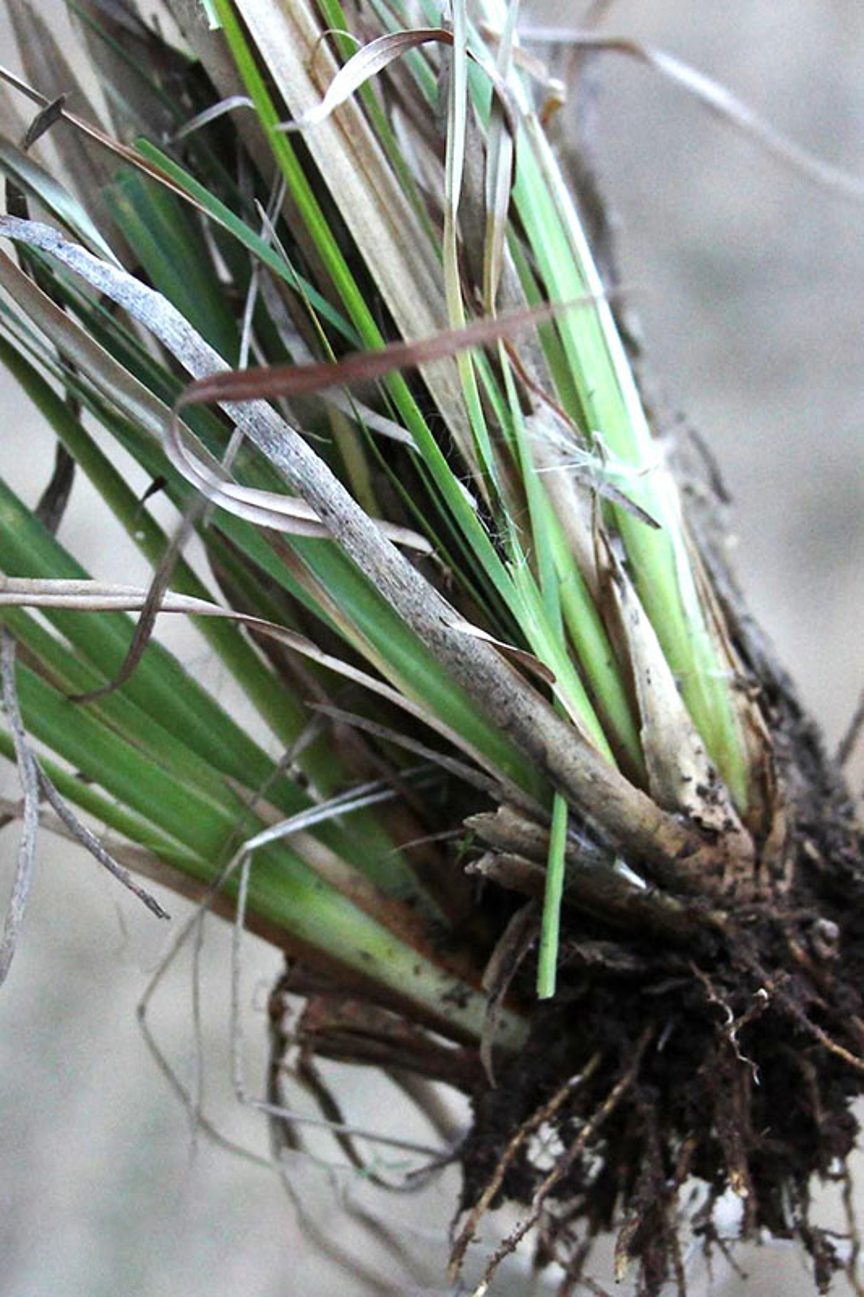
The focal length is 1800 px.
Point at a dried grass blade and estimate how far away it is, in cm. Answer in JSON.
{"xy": [365, 363], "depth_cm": 24.5}
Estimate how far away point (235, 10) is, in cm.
33.8
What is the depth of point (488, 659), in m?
0.345
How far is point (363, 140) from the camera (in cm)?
34.8
